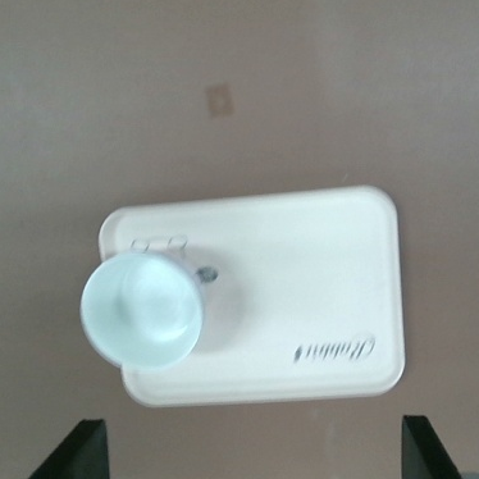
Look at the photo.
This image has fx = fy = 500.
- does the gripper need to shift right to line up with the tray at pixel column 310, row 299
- yes
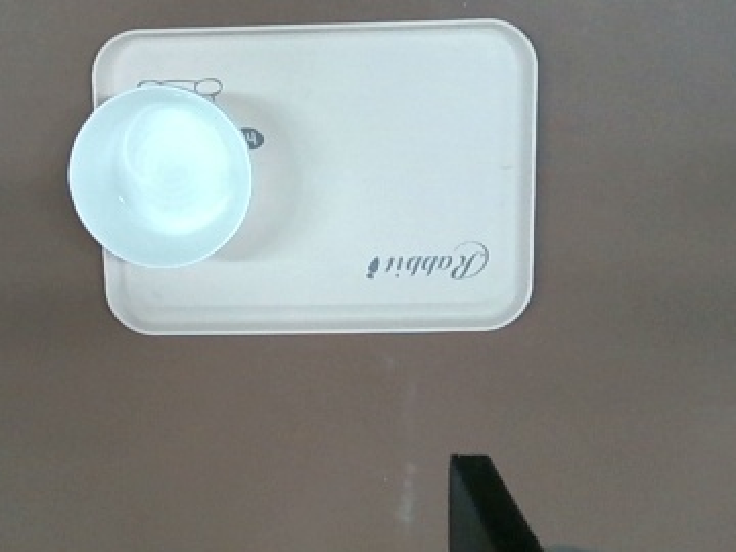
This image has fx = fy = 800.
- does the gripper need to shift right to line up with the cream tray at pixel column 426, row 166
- yes
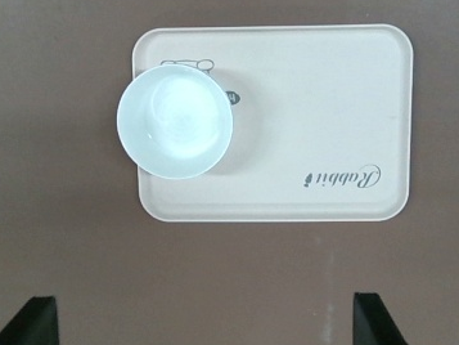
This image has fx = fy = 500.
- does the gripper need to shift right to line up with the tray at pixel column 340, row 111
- yes
